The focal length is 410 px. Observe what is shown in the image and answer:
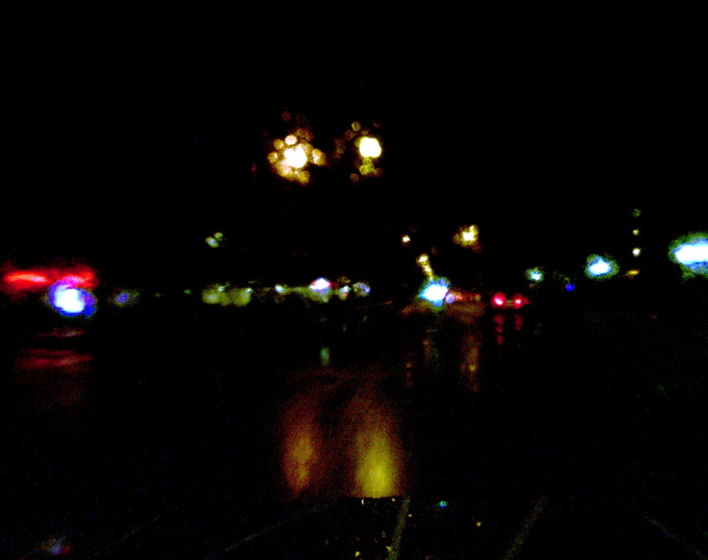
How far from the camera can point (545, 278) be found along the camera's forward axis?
221ft

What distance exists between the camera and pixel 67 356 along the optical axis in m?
14.4

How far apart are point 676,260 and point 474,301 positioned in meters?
28.5

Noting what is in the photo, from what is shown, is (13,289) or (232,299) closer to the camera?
(13,289)

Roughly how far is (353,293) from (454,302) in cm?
1389

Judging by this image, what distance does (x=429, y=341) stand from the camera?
14310mm

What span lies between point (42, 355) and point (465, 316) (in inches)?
887

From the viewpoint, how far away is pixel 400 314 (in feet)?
106

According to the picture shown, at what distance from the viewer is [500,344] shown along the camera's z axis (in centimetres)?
1270

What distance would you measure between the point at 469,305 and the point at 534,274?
13819mm

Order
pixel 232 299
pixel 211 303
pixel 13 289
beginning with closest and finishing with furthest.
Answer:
1. pixel 13 289
2. pixel 211 303
3. pixel 232 299

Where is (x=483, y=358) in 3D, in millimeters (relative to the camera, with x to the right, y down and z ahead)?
(3296, 1968, 9885)

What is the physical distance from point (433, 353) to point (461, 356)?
36.4 inches

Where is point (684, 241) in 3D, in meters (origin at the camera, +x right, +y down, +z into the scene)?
(44.77, -5.29, 49.90)

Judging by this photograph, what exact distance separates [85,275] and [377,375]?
41.3 meters

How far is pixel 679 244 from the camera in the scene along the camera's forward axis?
164ft

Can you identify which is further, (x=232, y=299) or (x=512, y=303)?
(x=232, y=299)

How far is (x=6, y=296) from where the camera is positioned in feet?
131

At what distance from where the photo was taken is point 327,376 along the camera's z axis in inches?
342

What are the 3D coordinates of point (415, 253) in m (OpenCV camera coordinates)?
(7.73, -3.22, 48.77)

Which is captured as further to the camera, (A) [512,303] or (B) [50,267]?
(B) [50,267]

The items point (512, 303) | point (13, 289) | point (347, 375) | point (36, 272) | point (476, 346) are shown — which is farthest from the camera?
point (36, 272)

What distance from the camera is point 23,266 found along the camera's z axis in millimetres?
38523
